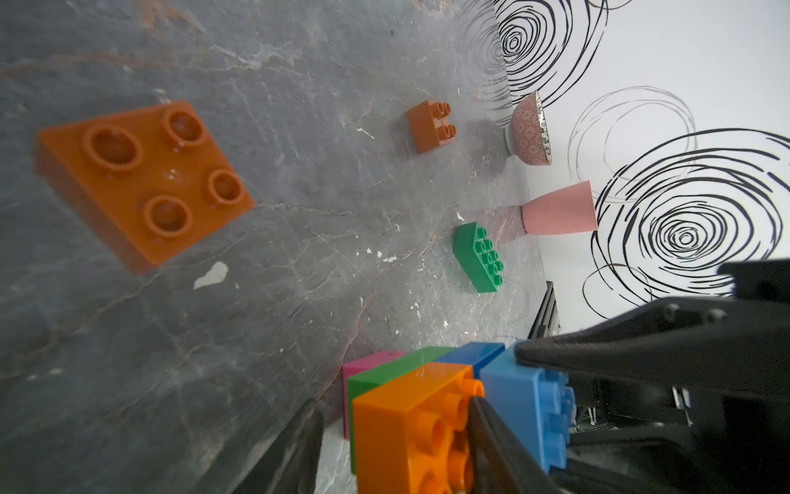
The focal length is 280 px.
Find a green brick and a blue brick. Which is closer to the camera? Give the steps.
Green brick: at (475, 254), depth: about 23.9 cm
Blue brick: at (530, 397), depth: about 9.3 cm
Depths: 9.3 < 23.9
Closer: blue brick
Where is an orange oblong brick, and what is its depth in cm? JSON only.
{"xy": [138, 167], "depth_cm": 6.5}
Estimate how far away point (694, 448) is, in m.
0.110
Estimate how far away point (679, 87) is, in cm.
48.3
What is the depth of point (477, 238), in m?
0.248
